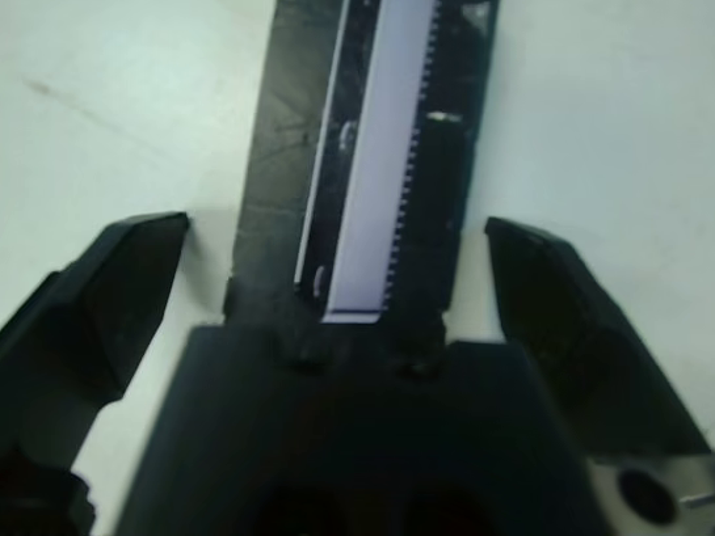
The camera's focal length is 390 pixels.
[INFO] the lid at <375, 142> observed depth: 101 mm
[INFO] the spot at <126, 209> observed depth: 117 mm
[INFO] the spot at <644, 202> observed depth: 125 mm
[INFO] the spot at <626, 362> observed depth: 73 mm
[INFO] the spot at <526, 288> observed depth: 100 mm
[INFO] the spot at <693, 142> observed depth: 125 mm
